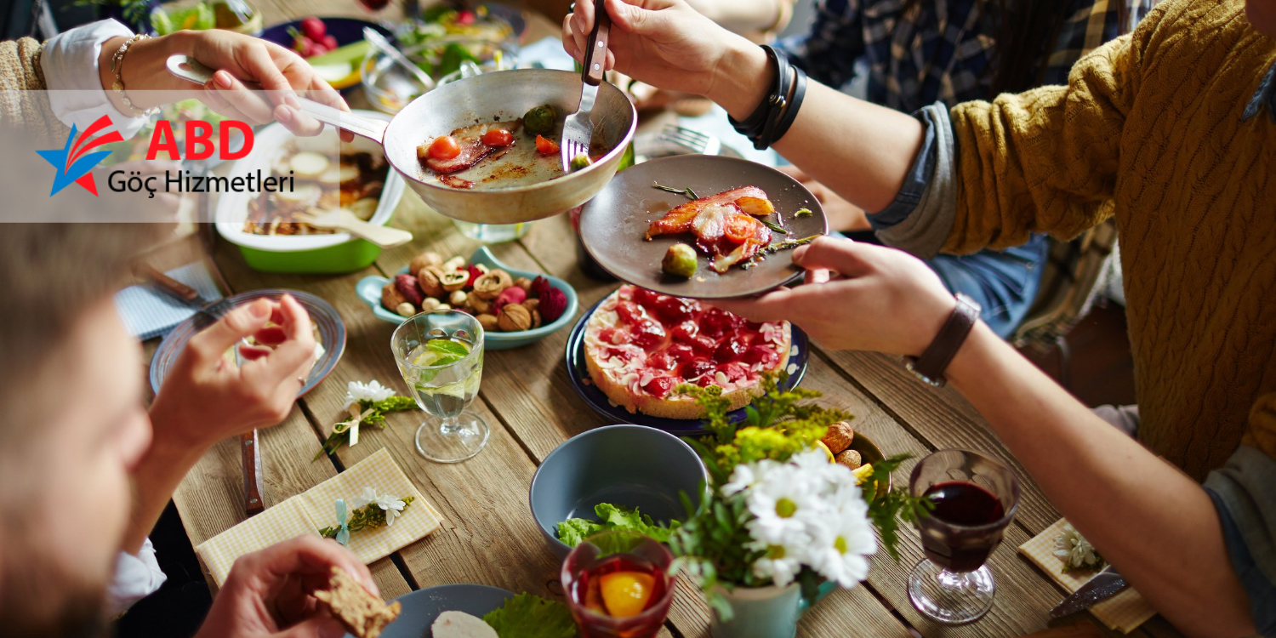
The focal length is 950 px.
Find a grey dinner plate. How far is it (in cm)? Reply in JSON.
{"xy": [652, 203], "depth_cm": 93.6}
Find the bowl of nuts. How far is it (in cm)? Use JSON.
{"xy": [475, 295], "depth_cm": 107.0}
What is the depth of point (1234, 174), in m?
0.827
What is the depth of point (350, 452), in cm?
94.5
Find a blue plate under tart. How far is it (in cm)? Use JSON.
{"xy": [648, 420], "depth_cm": 93.1}
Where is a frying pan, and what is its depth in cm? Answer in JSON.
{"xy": [482, 109], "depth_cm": 94.3}
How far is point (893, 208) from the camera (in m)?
1.082
